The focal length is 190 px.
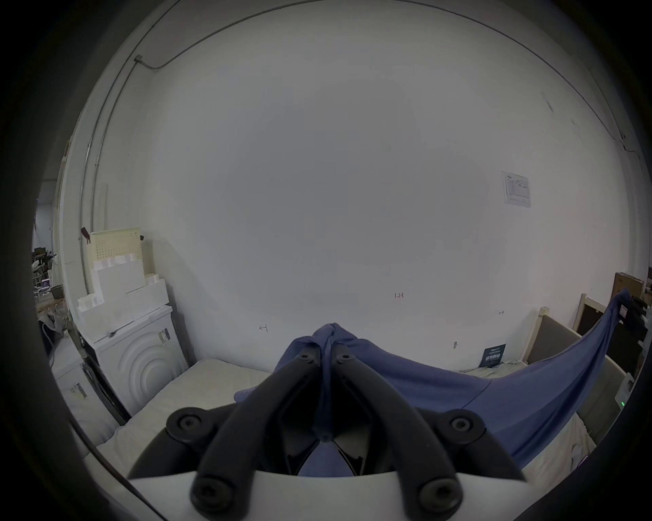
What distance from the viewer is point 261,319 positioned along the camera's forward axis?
905mm

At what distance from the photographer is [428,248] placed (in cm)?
73.8

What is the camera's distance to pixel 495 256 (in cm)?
69.1

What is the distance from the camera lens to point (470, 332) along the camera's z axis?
2.514 ft

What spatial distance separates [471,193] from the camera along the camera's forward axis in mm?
664

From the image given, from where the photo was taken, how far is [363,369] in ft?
0.258

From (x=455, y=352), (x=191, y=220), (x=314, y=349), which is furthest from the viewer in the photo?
(x=191, y=220)

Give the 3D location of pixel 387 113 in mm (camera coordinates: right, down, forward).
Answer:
(265, -650, 654)

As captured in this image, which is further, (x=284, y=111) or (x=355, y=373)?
(x=284, y=111)

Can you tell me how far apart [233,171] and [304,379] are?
3.199ft

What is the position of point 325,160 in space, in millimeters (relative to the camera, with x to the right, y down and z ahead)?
(-6, -419, 735)

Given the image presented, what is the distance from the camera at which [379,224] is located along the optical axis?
0.751 metres

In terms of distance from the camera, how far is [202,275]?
0.922 metres

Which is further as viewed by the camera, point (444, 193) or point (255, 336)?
point (255, 336)

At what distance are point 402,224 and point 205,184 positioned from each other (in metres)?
0.979

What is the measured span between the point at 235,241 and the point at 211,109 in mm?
822

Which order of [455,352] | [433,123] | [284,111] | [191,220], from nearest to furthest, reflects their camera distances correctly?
[433,123]
[284,111]
[455,352]
[191,220]

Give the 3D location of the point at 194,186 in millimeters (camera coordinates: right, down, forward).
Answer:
(-722, -410, 841)

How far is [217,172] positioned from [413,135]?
3.074ft

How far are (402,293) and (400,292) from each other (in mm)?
10

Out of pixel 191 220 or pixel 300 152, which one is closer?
pixel 300 152

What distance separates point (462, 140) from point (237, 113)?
110.8cm

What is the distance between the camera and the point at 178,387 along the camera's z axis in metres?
0.650
